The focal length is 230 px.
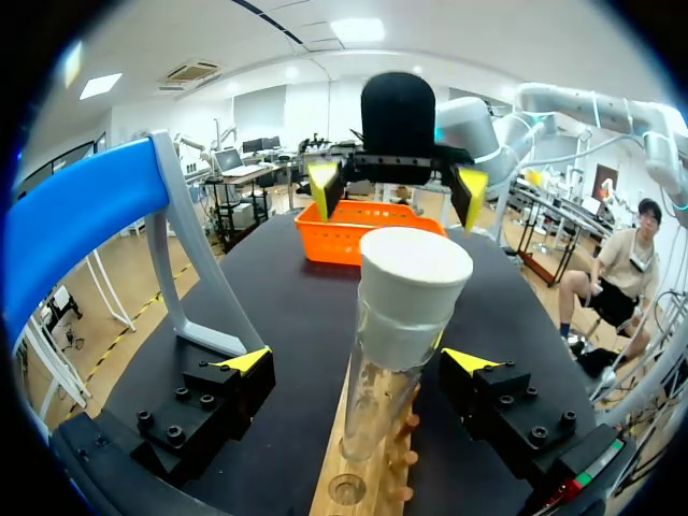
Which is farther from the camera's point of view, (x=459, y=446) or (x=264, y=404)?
(x=264, y=404)

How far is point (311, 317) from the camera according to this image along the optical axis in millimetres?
325

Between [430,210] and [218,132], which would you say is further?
[430,210]

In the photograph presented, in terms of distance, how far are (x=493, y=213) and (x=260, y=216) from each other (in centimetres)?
390.4

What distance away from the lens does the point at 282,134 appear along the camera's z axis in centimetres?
470.5

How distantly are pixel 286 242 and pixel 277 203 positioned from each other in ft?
9.997

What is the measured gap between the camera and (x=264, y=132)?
4.714 metres

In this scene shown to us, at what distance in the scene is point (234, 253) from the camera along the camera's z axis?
475 millimetres

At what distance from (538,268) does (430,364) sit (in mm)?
2441

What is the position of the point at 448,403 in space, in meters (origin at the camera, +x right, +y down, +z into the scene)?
(0.105, 0.151, 0.208)

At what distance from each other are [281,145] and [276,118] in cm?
74.6

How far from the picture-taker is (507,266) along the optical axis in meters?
0.473

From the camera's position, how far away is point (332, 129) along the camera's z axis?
4.484m

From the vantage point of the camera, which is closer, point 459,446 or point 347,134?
point 459,446

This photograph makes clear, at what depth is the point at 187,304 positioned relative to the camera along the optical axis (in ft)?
1.055

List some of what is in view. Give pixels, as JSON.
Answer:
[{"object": "white stopper", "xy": [414, 274]}, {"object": "test tube", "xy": [382, 388]}]

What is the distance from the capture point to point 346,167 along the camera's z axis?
192mm

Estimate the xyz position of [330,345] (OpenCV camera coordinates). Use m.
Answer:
(-0.031, 0.099, 0.283)
